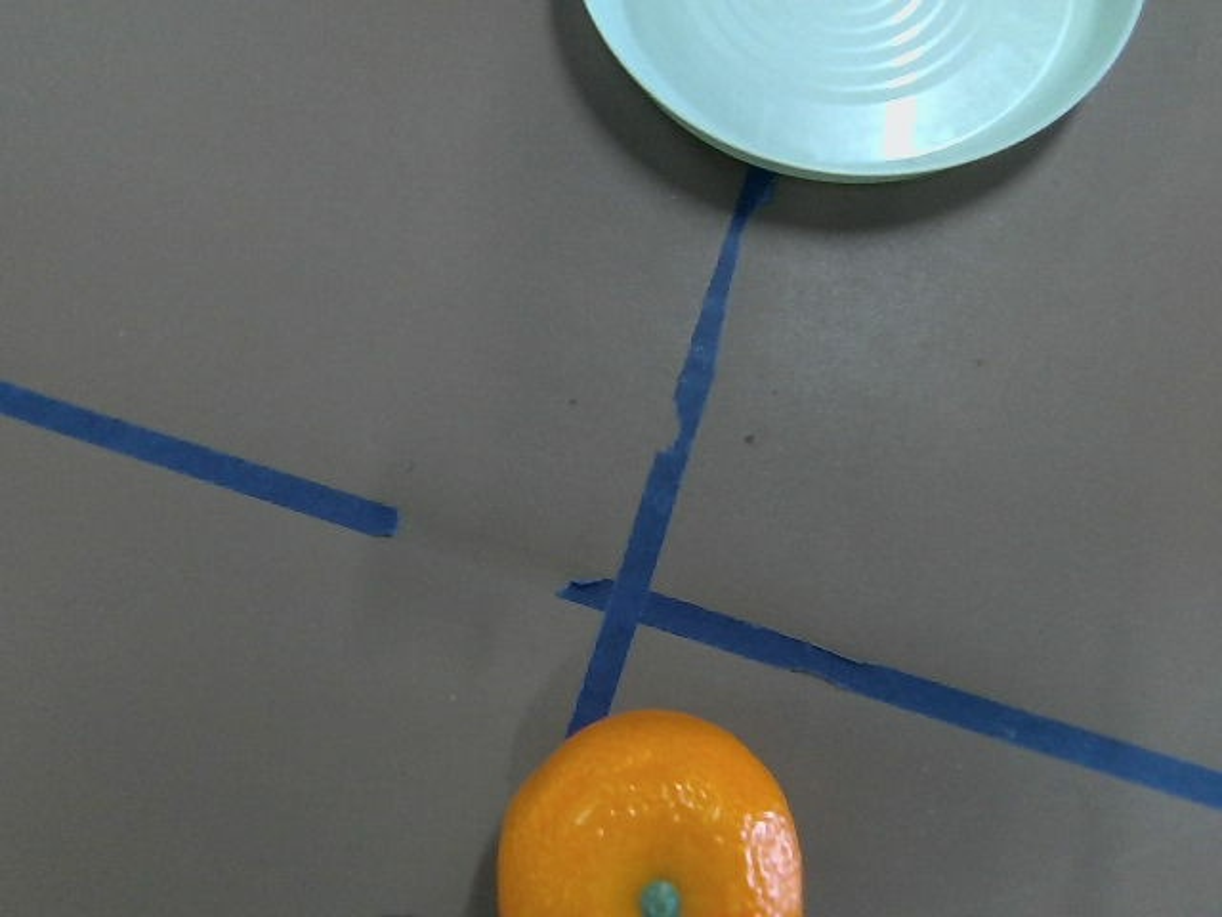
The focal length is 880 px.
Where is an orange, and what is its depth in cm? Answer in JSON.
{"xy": [652, 816], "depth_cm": 19.6}
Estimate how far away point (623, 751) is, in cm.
20.5
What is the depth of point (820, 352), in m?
0.270
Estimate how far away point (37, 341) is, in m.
0.277
